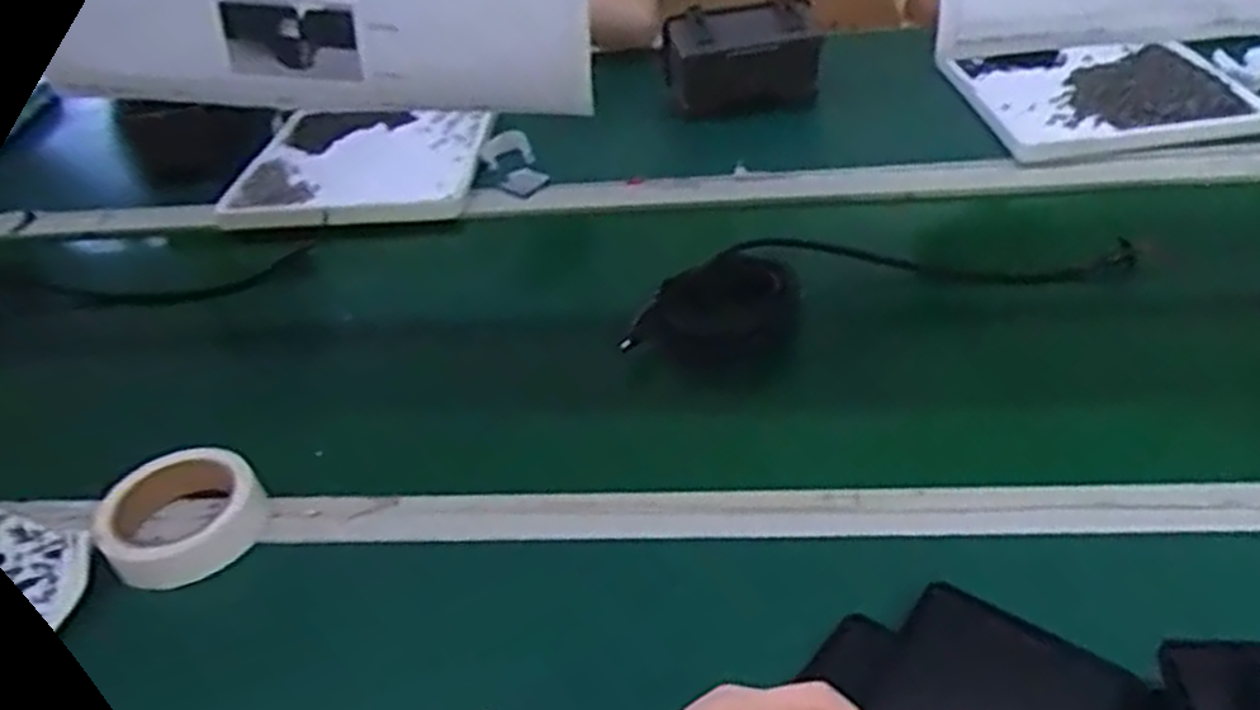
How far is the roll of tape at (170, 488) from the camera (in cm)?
67.6
